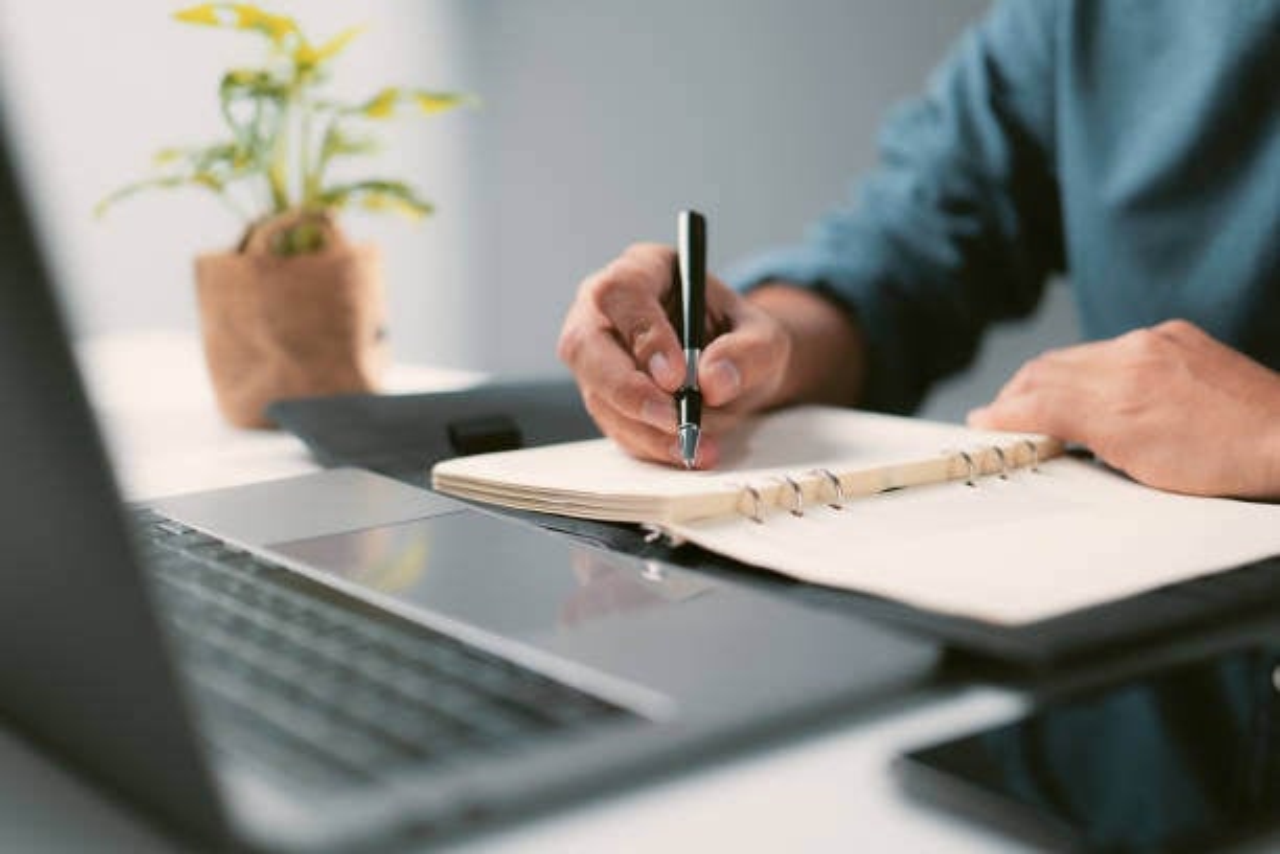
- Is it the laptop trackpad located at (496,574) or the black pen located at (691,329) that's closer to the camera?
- The laptop trackpad is closer to the camera.
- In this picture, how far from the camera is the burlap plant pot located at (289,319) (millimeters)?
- About 1220 millimeters.
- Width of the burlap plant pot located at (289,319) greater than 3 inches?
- Yep
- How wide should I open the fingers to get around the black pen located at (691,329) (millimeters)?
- Probably around 10 millimeters.
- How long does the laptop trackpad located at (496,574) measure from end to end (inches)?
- That's around 6.4 inches.
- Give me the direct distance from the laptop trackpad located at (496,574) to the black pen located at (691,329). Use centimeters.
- About 25.2 centimeters apart.
